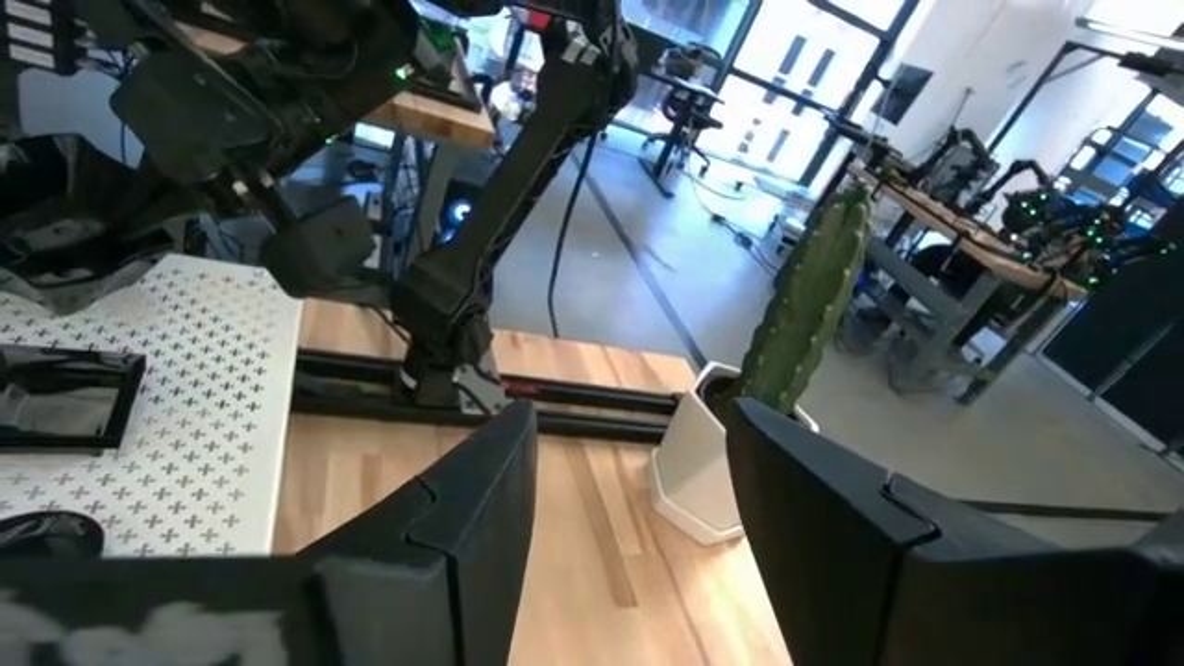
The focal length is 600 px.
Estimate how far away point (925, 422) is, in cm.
306.1
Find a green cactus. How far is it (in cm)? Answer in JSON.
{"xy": [820, 271], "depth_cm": 51.3}
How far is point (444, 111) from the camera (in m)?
1.388
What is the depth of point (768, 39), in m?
4.651
